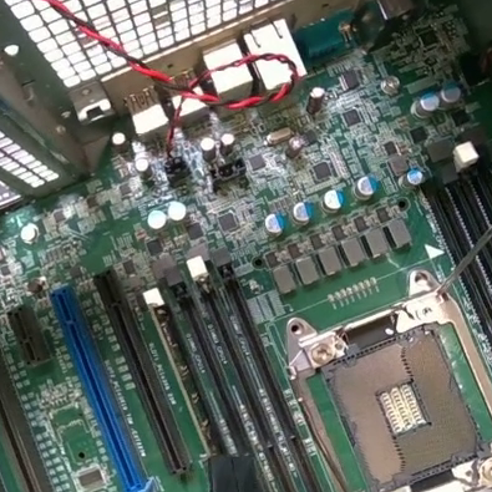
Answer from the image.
### I'm curious how wide the open socket is.
5.0 cm

### how far away is the motherboard from the camera in this shot
21.1 cm

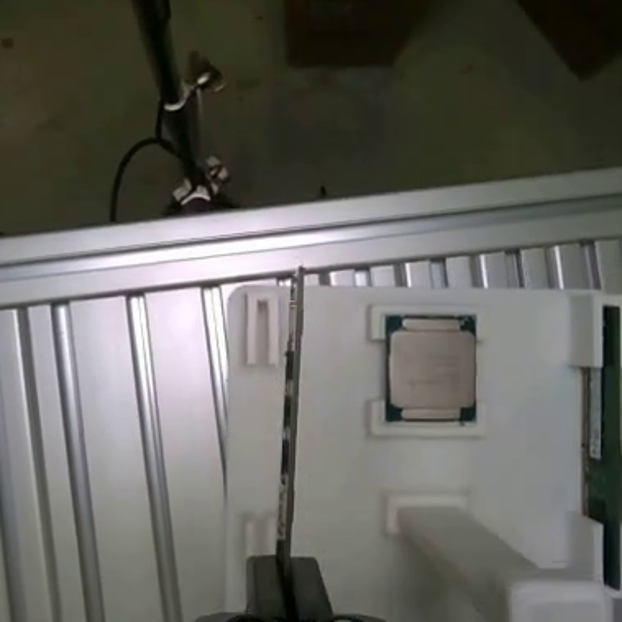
### I'm curious how wide the square silver processor chip is.
4.4 cm

### how far away is the white plastic parts holder from the camera in this shot
32.7 cm

